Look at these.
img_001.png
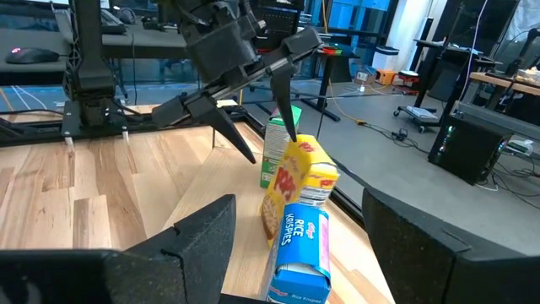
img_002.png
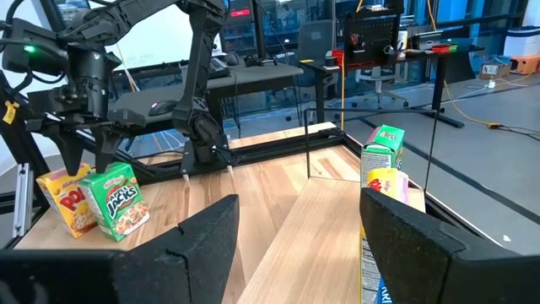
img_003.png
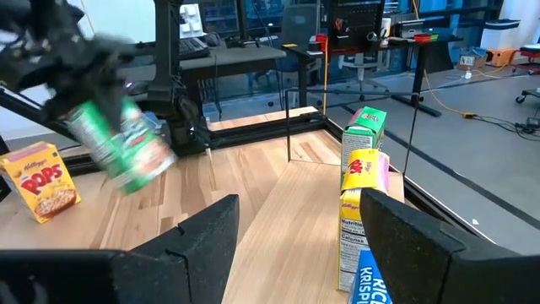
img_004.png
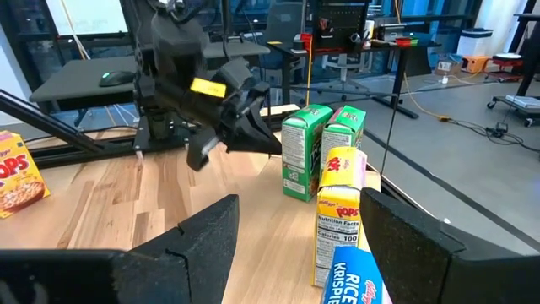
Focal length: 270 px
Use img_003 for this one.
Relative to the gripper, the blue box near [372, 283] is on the right.
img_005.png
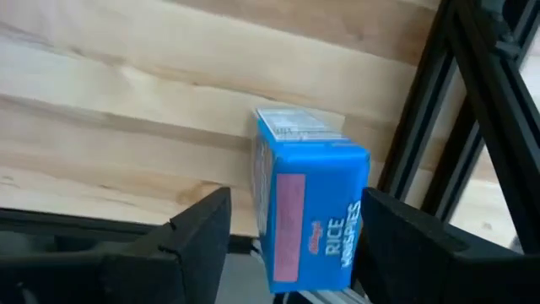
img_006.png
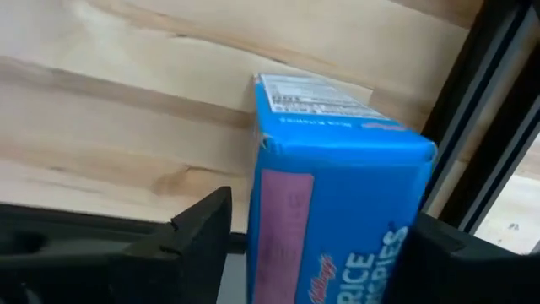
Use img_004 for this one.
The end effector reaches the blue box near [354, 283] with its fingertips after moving 0.031 meters right, 0.058 meters down and 0.013 meters forward.
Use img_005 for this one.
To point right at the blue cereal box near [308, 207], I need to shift 0.004 meters right and 0.011 meters down.
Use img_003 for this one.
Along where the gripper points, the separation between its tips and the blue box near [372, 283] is 0.015 meters.
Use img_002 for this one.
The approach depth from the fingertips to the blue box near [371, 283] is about 0.101 meters.
